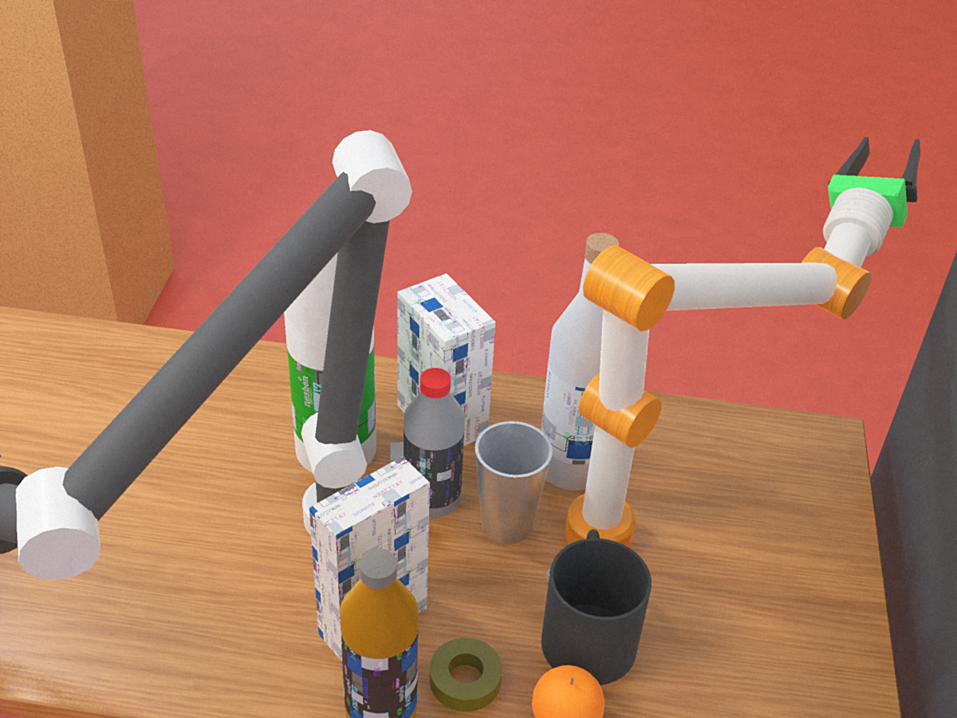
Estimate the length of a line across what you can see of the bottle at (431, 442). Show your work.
Real size ≈ 5.9 cm
Opposite edges: (403, 442), (463, 442)
Size in the image = 463 - 403 = 60 px
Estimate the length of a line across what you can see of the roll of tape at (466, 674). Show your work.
Real size ≈ 6.5 cm
Opposite edges: (430, 674), (501, 674)
Size in the image = 501 - 430 = 71 px
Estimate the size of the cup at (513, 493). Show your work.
Real size ≈ 12.6 cm
Opposite edges: (513, 421), (513, 542)
Size in the image = 542 - 421 = 121 px
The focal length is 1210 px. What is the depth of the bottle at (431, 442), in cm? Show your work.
Distance from the camera = focal length · real size / size in the image = 1210 · 5.9 / 60 = 119.0 cm
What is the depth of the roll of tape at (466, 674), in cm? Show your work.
Distance from the camera = focal length · real size / size in the image = 1210 · 6.5 / 71 = 110.8 cm
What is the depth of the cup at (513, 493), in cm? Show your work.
Distance from the camera = focal length · real size / size in the image = 1210 · 12.6 / 121 = 126.0 cm
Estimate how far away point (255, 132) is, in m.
3.328
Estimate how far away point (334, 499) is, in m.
1.037
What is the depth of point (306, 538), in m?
1.237
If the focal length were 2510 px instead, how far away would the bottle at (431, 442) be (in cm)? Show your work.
Distance from the camera = focal length · real size / size in the image = 2510 · 5.9 / 60 = 246.8 cm
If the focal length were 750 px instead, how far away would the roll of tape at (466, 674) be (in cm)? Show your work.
Distance from the camera = focal length · real size / size in the image = 750 · 6.5 / 71 = 68.7 cm
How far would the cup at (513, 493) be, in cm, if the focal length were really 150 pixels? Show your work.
Distance from the camera = focal length · real size / size in the image = 150 · 12.6 / 121 = 15.6 cm
